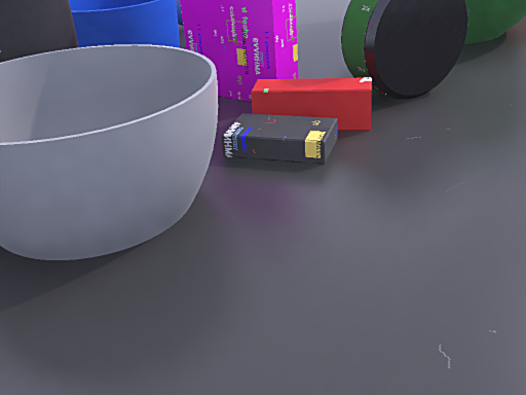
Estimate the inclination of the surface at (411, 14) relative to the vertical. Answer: 0°.
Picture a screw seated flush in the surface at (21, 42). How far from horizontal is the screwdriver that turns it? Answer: 0°.
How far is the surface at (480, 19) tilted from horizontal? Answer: 53°.
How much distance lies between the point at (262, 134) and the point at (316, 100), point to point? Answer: 4.7 cm.
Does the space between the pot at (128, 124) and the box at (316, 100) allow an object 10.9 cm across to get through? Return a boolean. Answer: False
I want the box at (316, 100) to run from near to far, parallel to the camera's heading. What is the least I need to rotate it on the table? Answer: 79°.
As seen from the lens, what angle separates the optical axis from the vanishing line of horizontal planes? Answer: 29°.
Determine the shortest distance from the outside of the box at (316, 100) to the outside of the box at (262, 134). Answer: 0.5 cm.
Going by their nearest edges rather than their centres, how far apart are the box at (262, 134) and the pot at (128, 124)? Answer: 1.9 cm.
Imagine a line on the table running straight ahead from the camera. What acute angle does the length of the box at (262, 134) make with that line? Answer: 70°.
